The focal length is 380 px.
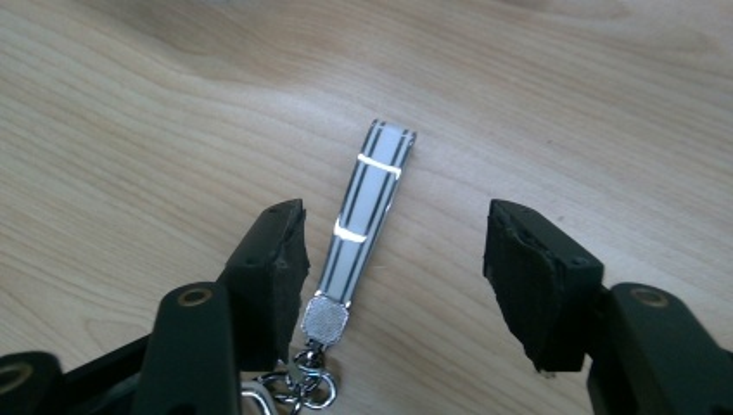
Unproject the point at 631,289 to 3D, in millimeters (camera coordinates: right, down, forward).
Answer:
(48, 15, 67)

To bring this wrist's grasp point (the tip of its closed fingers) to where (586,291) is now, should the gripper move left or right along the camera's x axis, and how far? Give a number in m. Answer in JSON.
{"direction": "right", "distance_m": 0.031}

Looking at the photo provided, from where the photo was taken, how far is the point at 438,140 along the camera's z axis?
0.16m

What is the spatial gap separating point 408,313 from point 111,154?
0.489 feet

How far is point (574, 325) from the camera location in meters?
0.07

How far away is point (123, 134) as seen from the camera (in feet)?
0.55

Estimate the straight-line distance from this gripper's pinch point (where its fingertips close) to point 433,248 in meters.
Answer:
0.05

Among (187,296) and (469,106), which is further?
(469,106)

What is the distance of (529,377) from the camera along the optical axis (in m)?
0.15

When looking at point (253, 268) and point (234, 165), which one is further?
point (234, 165)

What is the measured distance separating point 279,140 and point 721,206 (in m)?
0.18

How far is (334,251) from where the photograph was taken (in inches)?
5.87

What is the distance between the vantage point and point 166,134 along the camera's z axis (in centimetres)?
16.7

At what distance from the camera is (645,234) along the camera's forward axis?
15.0 cm

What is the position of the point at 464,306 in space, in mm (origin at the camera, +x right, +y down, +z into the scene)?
(40, 41, 152)

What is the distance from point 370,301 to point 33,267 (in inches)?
5.93

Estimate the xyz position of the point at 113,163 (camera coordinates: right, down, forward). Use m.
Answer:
(-0.114, -0.020, 0.168)

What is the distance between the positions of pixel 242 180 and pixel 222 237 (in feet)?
0.09

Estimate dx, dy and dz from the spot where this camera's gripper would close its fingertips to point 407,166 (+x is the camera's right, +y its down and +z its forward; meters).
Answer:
(0.009, -0.024, 0.046)

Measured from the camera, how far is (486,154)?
0.515ft

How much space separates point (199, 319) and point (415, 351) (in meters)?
0.11

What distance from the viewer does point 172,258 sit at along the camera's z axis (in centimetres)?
16.2

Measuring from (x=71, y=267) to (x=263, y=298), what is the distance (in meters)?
0.14

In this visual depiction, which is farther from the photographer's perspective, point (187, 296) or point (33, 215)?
point (33, 215)

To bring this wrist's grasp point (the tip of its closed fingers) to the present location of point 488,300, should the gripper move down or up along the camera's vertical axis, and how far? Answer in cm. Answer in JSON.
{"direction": "down", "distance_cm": 3.1}
